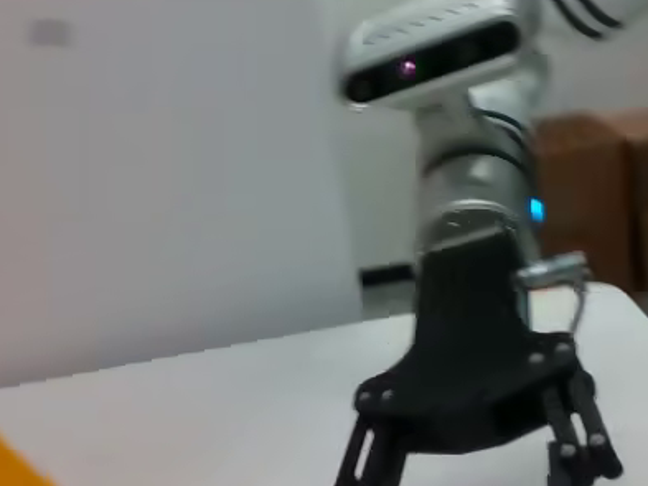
Looking at this photo, what's the depth of the spot at 627,264 in centimeters? Answer: 245.8 cm.
How far are the spot at 627,264 and the spot at 470,473 from each other in centimeters? Answer: 200.7 cm.
Please report the distance between the lens and the spot at 568,132. I need it in centimeters. Answer: 252.0 cm.
Roughly how far is the spot at 145,94 from the spot at 455,442 in the actual scene in centimeters? Answer: 45.9 cm.
From the camera, how far is the spot at 455,442 in centimeters? Answer: 40.6 cm.
camera distance: the spot at 470,473 less than the spot at 391,233? True or false? Answer: True.
what depth is the spot at 145,94 at
I need it in centimeters. Answer: 77.6 cm.
What's the as-the-crow-flies distance from the spot at 391,233 to the spot at 177,86 in centimeters? Answer: 209.8 cm.
